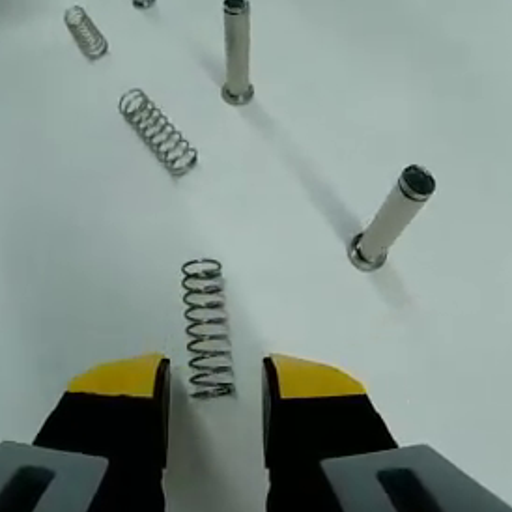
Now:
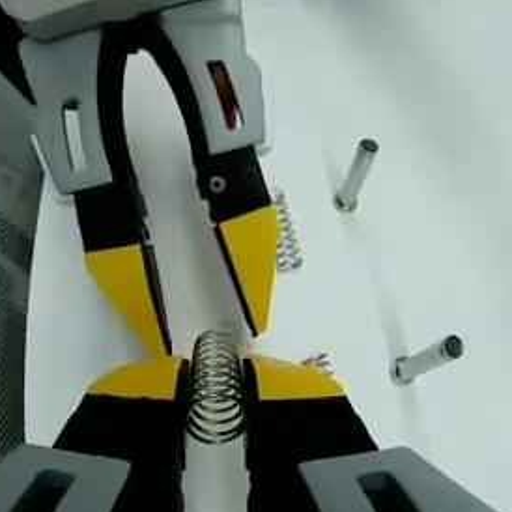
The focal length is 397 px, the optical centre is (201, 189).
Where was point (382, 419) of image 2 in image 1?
[230, 134]
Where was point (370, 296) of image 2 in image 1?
[182, 50]
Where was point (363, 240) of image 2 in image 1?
[165, 19]
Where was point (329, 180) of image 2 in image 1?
out of view
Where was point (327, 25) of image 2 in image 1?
out of view
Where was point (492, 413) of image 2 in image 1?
[368, 108]
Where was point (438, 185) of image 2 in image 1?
out of view
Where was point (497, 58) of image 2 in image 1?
out of view
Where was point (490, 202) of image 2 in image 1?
out of view
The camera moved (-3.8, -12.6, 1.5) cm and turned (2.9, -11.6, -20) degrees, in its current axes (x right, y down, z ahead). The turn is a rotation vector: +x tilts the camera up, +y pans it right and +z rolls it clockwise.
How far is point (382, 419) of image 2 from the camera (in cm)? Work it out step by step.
Match in image 1: (230, 134)
Lens distortion: too large to triangulate
Depth by eye ≈ 16.7 cm
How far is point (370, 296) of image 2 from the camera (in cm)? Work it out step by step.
Match in image 1: (182, 50)
Lens distortion: too large to triangulate
Depth by eye ≈ 21.1 cm
